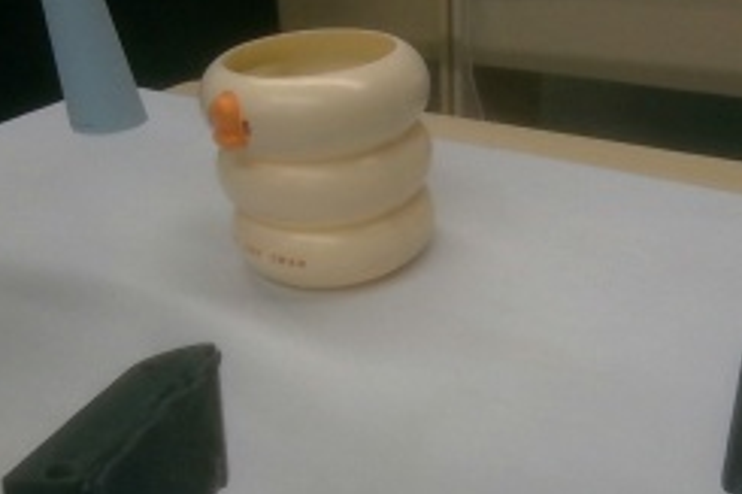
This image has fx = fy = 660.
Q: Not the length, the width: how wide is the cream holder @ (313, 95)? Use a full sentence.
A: The width of the cream holder @ (313, 95) is 3.8 inches.
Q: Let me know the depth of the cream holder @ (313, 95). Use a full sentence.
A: The cream holder @ (313, 95) has a depth from the camera of 10.4 inches.
